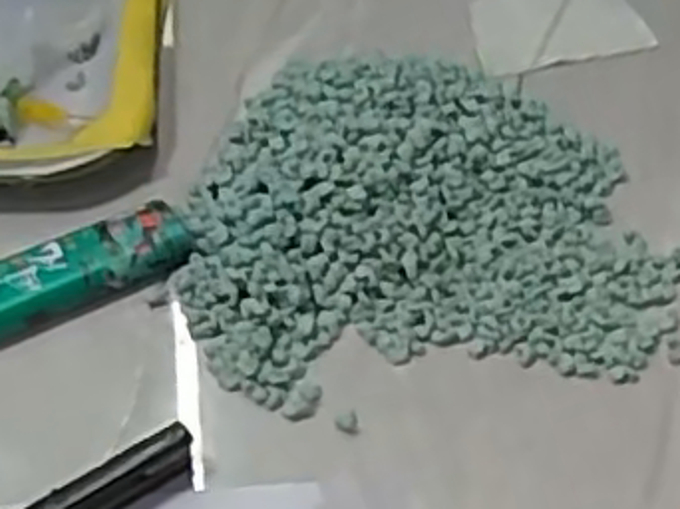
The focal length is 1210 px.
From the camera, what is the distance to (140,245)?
1.142 feet

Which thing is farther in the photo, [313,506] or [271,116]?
[271,116]

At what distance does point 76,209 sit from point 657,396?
0.18 meters

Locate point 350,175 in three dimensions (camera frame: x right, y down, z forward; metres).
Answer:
(0.003, -0.023, 0.360)

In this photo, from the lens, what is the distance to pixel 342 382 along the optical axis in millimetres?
327

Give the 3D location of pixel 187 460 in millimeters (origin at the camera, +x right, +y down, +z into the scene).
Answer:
(-38, 52, 302)

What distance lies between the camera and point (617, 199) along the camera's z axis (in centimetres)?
39.1

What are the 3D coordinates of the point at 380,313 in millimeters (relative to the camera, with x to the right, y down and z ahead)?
(12, 17, 343)

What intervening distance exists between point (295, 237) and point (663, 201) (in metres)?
0.13

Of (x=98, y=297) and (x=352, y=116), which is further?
(x=352, y=116)

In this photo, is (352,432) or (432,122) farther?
(432,122)

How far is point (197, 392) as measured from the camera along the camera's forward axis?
1.062 ft

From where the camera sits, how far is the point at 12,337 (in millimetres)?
334

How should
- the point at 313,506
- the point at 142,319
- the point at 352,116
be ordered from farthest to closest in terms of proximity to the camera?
1. the point at 352,116
2. the point at 142,319
3. the point at 313,506

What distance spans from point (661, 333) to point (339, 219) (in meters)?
0.10

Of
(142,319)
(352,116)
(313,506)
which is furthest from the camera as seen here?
(352,116)

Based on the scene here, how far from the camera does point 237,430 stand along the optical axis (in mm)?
314

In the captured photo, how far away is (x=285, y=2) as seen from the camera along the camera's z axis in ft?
1.53

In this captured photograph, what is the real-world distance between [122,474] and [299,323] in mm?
72

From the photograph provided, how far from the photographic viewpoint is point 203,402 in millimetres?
322

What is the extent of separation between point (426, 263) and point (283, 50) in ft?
0.40

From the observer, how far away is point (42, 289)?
1.103ft

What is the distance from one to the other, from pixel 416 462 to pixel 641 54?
0.21 metres
